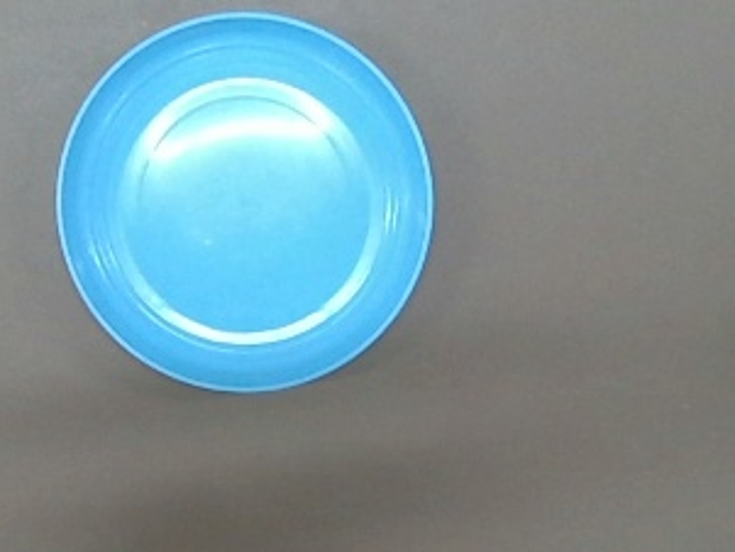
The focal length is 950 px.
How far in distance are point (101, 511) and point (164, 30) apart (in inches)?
10.64

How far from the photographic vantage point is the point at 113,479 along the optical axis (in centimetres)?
52.5

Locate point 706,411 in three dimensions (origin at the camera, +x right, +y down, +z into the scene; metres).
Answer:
(0.198, 0.080, 0.570)

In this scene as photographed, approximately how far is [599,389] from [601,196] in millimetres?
110

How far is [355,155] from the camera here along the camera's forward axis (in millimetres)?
518

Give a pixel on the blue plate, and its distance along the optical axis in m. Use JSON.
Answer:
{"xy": [245, 201], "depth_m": 0.515}

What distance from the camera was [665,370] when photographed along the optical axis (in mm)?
564

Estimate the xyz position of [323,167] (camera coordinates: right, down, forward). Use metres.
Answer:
(-0.025, -0.058, 0.518)

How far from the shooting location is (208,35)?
494 millimetres

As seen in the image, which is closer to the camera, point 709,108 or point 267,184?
point 267,184

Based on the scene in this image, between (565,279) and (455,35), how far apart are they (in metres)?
0.148

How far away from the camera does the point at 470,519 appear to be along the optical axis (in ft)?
1.826

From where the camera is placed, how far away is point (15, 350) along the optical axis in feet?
1.675

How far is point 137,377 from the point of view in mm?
522

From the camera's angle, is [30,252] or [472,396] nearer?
[30,252]

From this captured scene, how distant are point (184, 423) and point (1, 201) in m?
0.159

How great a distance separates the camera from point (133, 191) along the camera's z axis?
1.656 feet
